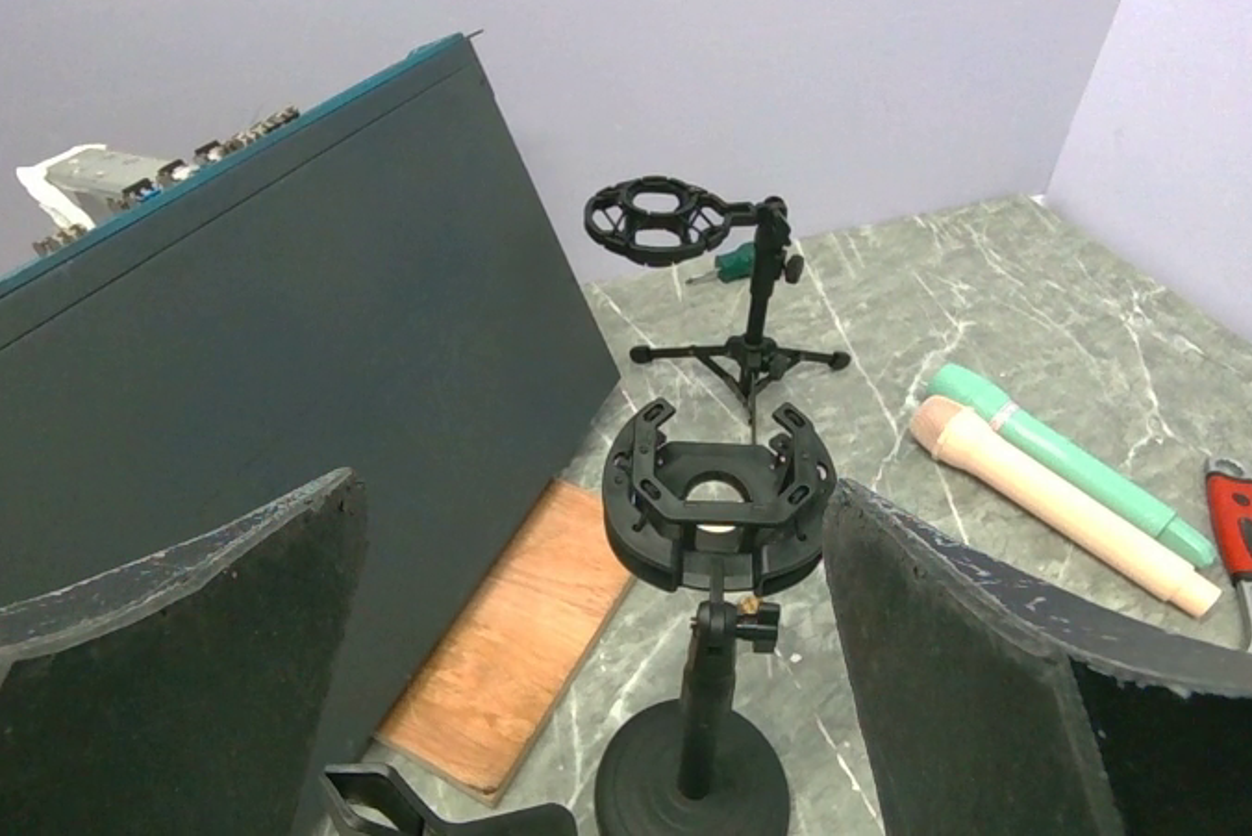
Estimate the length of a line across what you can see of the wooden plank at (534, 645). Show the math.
True size ≈ 8.4 cm
Opposite edges: (468, 605), (574, 670)
Apparent size = sqrt((574 - 468)^2 + (670 - 605)^2) = 124 px
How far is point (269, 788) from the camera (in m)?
0.108
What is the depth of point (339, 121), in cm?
44.4
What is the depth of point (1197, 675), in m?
0.061
